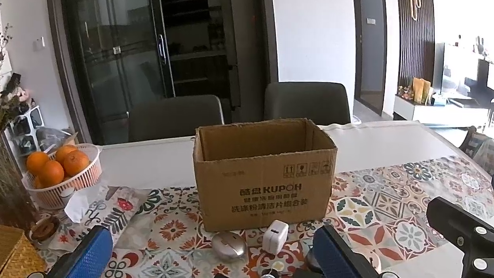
If the silver mouse's image x-coordinate (increasing rightward) were mistakenly reported using the patterned tissue pouch's, would the value be too small or too large?
a) too large b) too small
b
If I drag the patterned tissue pouch straight toward the white plug adapter, which way does it move in the image, right or left?
a) right b) left
a
